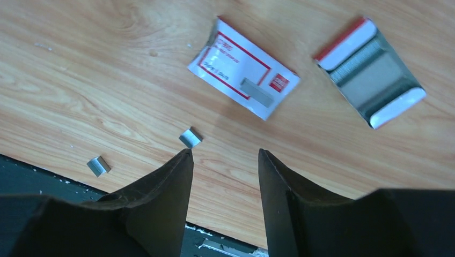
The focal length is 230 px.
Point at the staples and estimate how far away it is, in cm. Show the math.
Location: (256, 92)
Endpoints: (241, 82), (271, 103)
Apparent span = √((271 - 241)² + (103 - 82)²) = 37 px
True span ≈ 2.6 cm
Depth = focal length · true span / apparent span = 230 · 2.6 / 37 = 16.2 cm
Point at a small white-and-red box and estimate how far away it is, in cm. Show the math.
Location: (236, 69)
Endpoints: (205, 45), (282, 100)
Apparent span = √((282 - 205)² + (100 - 45)²) = 95 px
True span ≈ 6.4 cm
Depth = focal length · true span / apparent span = 230 · 6.4 / 95 = 15.5 cm
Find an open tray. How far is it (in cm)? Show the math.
Location: (398, 105)
Endpoints: (339, 35), (400, 114)
Apparent span = √((400 - 339)² + (114 - 35)²) = 100 px
True span ≈ 7.0 cm
Depth = focal length · true span / apparent span = 230 · 7.0 / 100 = 16.1 cm
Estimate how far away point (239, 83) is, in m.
0.16
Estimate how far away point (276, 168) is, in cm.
10.5
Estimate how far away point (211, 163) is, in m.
0.20
